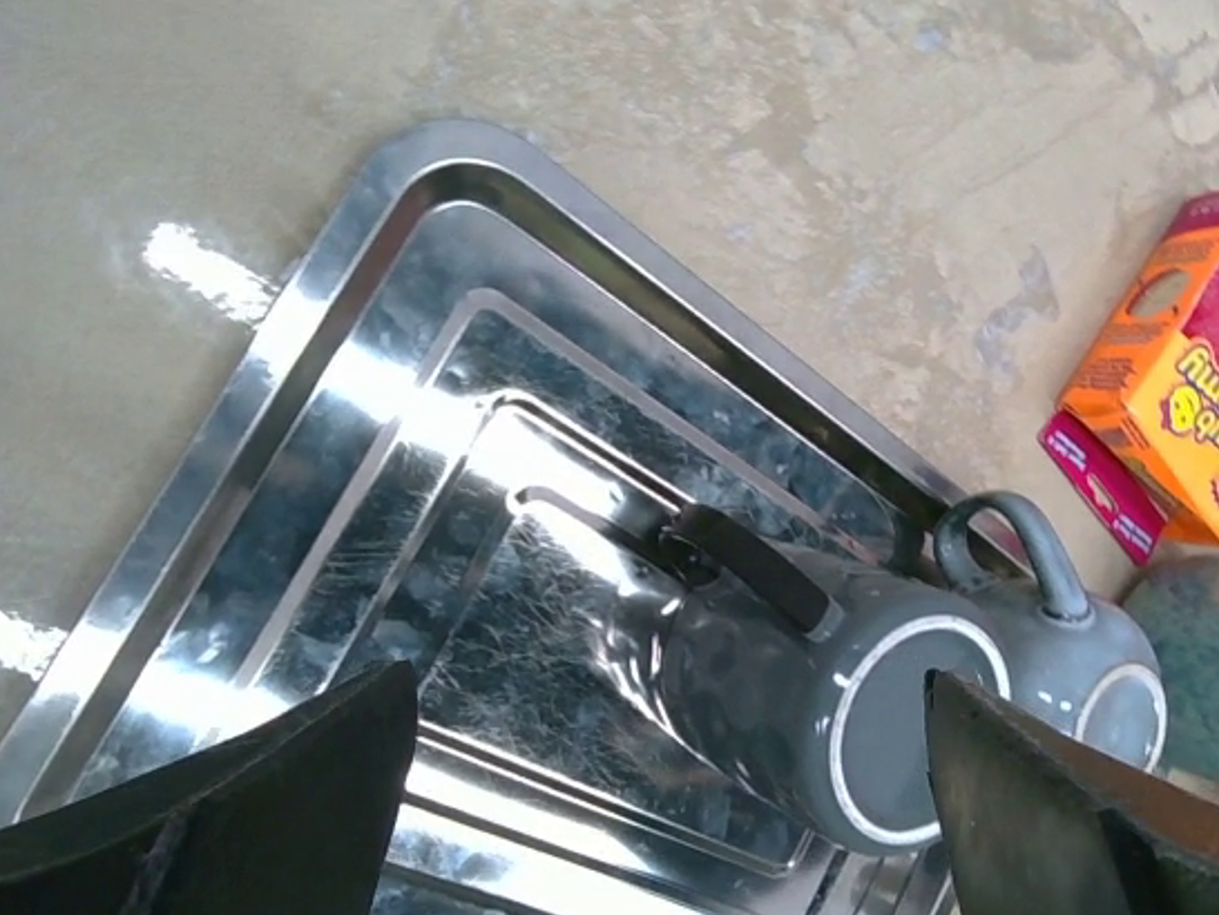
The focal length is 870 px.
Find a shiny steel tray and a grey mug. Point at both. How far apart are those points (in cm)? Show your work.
Shiny steel tray: at (485, 387), depth ≈ 27.0 cm
Grey mug: at (1081, 659), depth ≈ 29.5 cm
Offset in the image plane ≈ 21.5 cm
Depth offset = 29.5 − 27.0 = 2.5 cm
Total distance = √(offset in the image plane² + depth offset²) = √(21.5² + 2.5²) = 21.6 cm
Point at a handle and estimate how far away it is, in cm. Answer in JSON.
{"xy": [704, 543], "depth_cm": 26.9}
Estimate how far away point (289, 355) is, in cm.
23.6
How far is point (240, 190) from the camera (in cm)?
23.4
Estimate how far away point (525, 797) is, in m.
0.295
